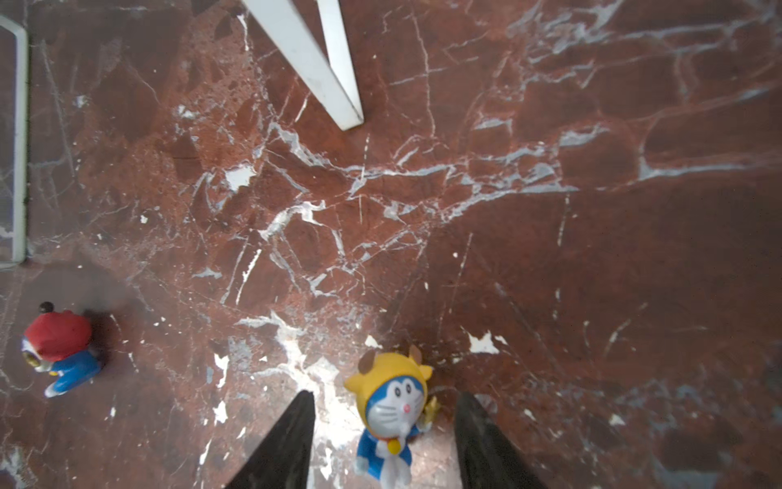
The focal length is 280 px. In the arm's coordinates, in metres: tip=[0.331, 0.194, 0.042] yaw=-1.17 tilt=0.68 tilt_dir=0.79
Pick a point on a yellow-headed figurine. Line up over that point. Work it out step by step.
Yellow-headed figurine: pixel (387, 386)
Spot straight below the gripper: (383, 396)
Offset right in the image ≈ 0.001 m
Offset up in the image ≈ 0.004 m
Image right, in the arm's axes = (cos(yaw), sin(yaw)) = (cos(-1.17), sin(-1.17)) = (0.390, -0.921)
Image up, in the arm's axes = (-sin(yaw), cos(yaw)) = (0.921, 0.390)
Move = offset right × image right + offset up × image up = 0.001 × (0.390, -0.921) + 0.004 × (0.921, 0.390) = (0.004, 0.001) m
New position = tip + move = (0.331, 0.194) + (0.004, 0.001) = (0.335, 0.195) m
Length of the move = √(0.004² + 0.001²) = 0.004 m
Lined up before the move (within 0.02 m)? 0.004 < 0.02, so yes
